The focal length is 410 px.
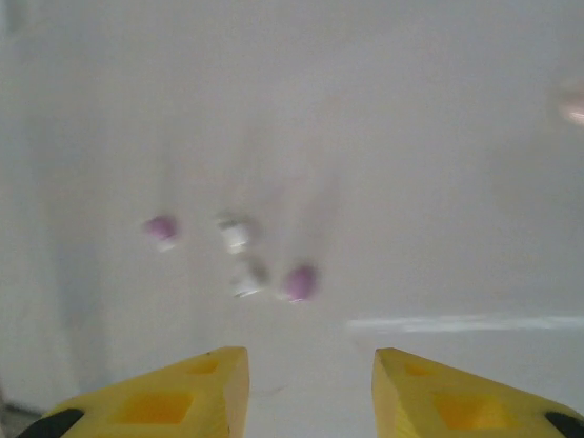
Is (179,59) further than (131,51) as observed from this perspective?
No

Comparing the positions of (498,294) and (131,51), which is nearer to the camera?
(498,294)

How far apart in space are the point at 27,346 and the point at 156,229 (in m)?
0.378

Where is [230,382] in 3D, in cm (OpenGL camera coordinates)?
(-1.1, -3.0, -7.6)

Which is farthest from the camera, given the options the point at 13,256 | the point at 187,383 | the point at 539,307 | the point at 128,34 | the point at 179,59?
the point at 13,256

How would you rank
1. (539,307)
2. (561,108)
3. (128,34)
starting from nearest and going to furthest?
(561,108)
(539,307)
(128,34)

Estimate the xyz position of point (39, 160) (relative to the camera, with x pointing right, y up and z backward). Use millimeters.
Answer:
(-249, 58, -413)

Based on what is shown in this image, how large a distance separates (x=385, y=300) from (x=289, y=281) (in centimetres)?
6.4

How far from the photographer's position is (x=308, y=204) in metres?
0.245

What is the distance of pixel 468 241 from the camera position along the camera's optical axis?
19.7 centimetres

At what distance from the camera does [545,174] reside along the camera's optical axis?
0.565 feet

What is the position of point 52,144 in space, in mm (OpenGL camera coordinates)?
(-225, 70, -393)

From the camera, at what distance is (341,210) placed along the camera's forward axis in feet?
0.766

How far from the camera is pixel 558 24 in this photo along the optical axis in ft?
0.517

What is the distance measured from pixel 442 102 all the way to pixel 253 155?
0.118 m

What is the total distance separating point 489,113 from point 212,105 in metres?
0.168

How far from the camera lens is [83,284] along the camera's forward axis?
0.425 meters

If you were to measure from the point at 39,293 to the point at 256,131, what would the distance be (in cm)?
38.9

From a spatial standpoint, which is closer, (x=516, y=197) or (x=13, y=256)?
(x=516, y=197)

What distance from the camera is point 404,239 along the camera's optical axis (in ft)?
0.708

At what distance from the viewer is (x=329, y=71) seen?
0.711ft

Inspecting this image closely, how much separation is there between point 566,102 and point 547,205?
1.70 inches

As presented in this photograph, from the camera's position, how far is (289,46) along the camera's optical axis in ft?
0.743
